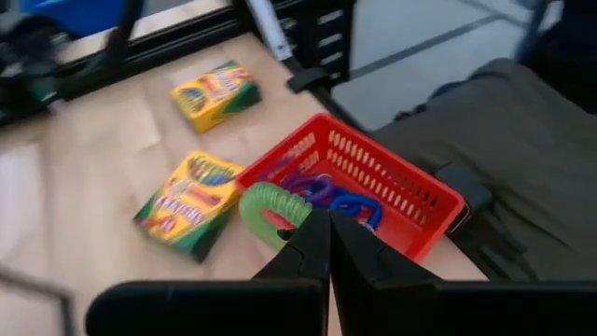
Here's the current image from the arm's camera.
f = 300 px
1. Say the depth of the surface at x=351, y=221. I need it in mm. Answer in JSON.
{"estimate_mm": 91}
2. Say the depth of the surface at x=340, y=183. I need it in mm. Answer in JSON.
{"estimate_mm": 307}
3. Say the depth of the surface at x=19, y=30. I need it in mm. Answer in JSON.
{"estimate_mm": 474}
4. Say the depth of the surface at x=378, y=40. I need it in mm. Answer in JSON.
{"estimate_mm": 1938}
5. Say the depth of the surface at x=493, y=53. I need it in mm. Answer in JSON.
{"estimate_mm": 1770}
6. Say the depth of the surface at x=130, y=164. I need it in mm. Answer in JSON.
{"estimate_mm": 354}
